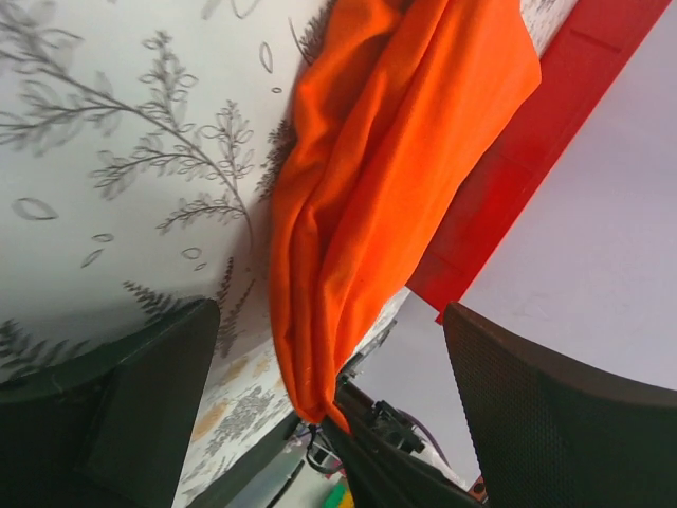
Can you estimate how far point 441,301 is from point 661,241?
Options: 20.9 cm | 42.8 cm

42.8 cm

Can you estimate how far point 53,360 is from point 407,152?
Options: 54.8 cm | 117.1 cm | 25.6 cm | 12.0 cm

12.0 cm

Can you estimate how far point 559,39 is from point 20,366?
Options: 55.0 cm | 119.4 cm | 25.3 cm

55.0 cm

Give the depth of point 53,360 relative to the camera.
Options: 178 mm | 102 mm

102 mm

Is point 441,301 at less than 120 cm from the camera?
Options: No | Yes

Yes

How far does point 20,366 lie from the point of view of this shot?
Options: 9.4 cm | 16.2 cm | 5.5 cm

9.4 cm

